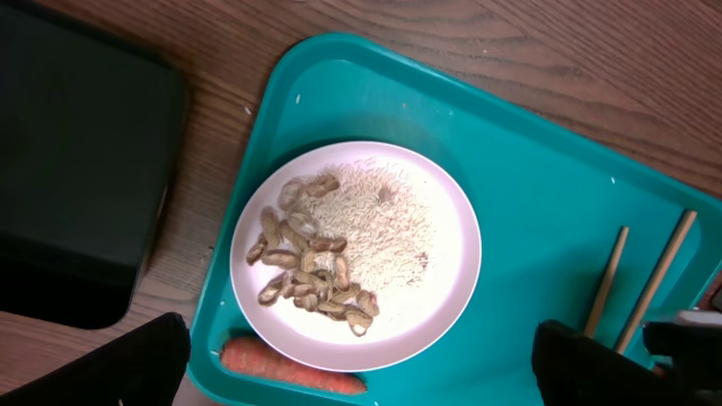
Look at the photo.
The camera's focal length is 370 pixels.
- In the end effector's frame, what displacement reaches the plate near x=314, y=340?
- Left by 3.8 centimetres, down by 15.8 centimetres and forward by 14.7 centimetres.
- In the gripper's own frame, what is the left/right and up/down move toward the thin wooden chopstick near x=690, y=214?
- Right by 28.5 centimetres and down by 7.4 centimetres.
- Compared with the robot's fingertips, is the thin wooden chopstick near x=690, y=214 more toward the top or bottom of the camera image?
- Top.
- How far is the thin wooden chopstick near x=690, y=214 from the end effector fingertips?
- Roughly 36.0 centimetres.
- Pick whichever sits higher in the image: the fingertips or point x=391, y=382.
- The fingertips.
